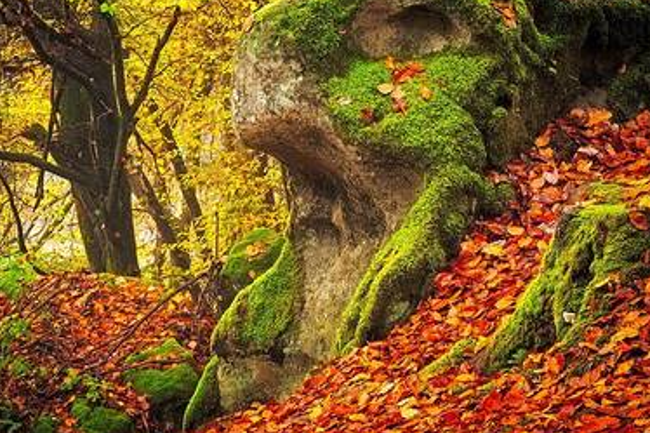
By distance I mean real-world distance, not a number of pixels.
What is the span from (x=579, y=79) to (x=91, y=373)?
250 inches

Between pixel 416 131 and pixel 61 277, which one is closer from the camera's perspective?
pixel 416 131

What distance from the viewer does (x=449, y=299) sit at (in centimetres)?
757

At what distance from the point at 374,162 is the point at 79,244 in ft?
76.9

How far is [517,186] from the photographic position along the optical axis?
8270 mm

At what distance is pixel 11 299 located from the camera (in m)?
12.7

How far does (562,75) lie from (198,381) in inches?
207

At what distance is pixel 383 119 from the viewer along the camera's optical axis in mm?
8270

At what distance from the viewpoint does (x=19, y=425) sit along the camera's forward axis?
9959 mm

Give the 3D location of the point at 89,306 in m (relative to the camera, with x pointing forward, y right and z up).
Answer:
(12.40, -3.13, -1.20)

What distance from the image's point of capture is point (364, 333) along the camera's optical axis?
7.95 metres

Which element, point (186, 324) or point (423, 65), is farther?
point (186, 324)

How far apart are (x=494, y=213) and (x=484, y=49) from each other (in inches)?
61.9

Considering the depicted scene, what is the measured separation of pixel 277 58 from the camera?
8.37 m

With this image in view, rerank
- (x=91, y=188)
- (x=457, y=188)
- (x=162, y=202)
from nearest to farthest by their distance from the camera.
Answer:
(x=457, y=188), (x=91, y=188), (x=162, y=202)

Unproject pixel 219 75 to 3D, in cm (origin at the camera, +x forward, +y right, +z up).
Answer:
(1850, -211, 283)

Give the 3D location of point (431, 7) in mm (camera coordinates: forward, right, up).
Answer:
(8535, 1000, 1951)

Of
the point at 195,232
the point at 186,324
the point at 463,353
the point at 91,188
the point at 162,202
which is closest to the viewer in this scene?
the point at 463,353

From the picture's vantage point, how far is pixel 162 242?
23.5 metres

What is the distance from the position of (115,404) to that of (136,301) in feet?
8.73

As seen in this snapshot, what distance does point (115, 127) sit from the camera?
16.7m

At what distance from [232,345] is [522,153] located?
11.9ft

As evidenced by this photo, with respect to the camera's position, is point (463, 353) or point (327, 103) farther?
point (327, 103)
